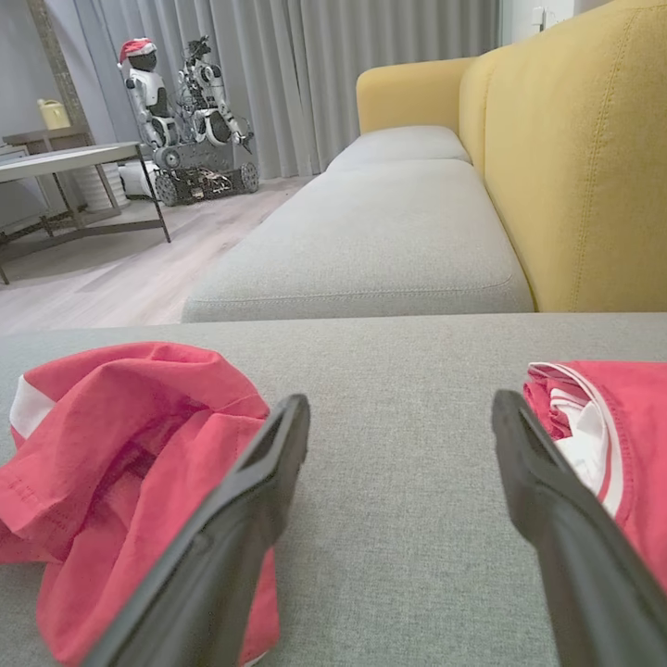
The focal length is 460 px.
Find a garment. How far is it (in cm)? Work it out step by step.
Pixel: (140, 413)
Endpoints: (18, 561), (184, 346)
Apparent size = √((184 − 18)² + (561 − 346)²) = 272 px
Real size ≈ 14.3 cm
Distance from the camera = focal length × real size / apparent size = 460 × 14.3 / 272 = 24.2 cm
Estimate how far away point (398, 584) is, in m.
0.23
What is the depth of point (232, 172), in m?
3.24
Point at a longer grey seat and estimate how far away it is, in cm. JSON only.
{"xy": [408, 568], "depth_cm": 24.1}
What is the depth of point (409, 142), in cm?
204.4
